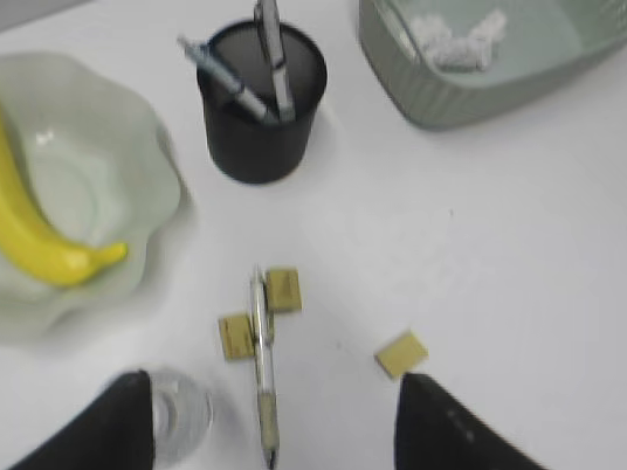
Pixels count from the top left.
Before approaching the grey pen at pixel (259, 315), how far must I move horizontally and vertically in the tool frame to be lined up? 0.6 centimetres to the left, 11.0 centimetres down
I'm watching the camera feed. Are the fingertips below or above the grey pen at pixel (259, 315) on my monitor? Below
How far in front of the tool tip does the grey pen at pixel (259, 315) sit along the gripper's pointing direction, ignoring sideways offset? Roughly 27.1 centimetres
